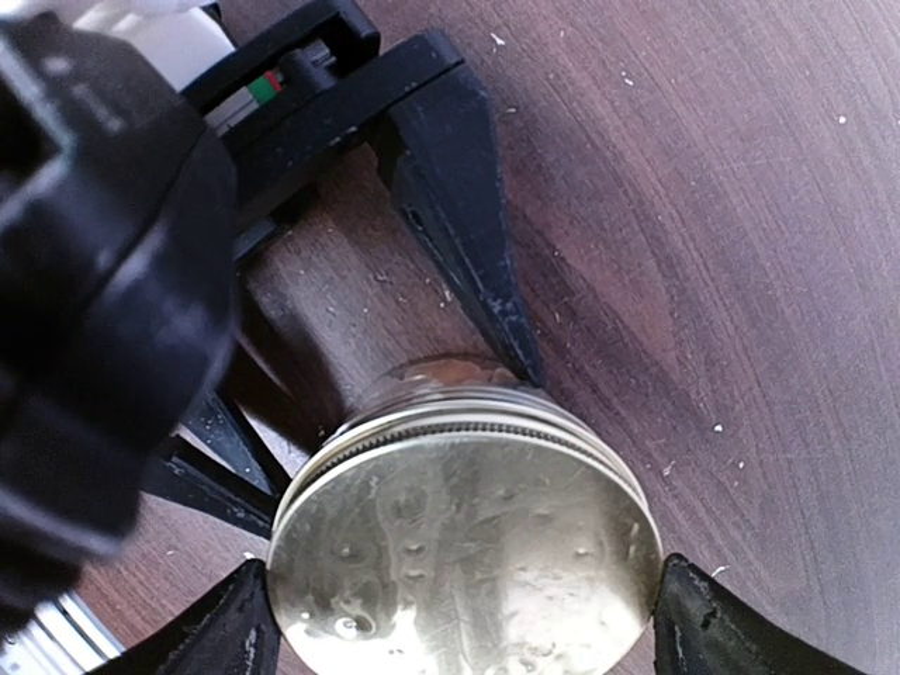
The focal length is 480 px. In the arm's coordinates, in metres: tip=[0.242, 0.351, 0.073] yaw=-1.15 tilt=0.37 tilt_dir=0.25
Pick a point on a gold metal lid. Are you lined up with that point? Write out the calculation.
Gold metal lid: pixel (464, 533)
Where the gripper would land: (464, 589)
Offset right in the picture ≈ -0.001 m
Offset up in the picture ≈ 0.020 m
Picture right, in the arm's axes = (cos(yaw), sin(yaw)) = (cos(-1.15), sin(-1.15)) = (0.408, -0.913)
Picture up, in the arm's axes = (-sin(yaw), cos(yaw)) = (0.913, 0.408)
Move = offset right · picture right + offset up · picture up = -0.001 · (0.408, -0.913) + 0.020 · (0.913, 0.408) = (0.018, 0.009) m
Target = tip + move = (0.242, 0.351) + (0.018, 0.009) = (0.260, 0.360) m
Distance to move = √(0.018² + 0.009²) = 0.02012 m
Lined up (within 0.02 m)? 0.02012 ≥ 0.02, so no
